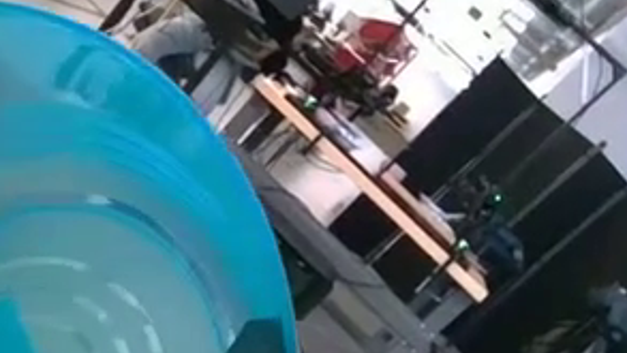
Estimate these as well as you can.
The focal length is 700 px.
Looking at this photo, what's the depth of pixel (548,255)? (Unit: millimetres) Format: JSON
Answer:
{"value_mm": 4028}
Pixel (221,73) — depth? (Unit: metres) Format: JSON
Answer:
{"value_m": 3.361}
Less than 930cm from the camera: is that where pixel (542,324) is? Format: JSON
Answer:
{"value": true}
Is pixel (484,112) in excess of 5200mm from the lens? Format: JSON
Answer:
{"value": false}
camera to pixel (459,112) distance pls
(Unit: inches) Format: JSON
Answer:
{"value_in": 155.9}
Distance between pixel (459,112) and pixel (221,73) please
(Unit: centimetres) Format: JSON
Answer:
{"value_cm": 137.3}
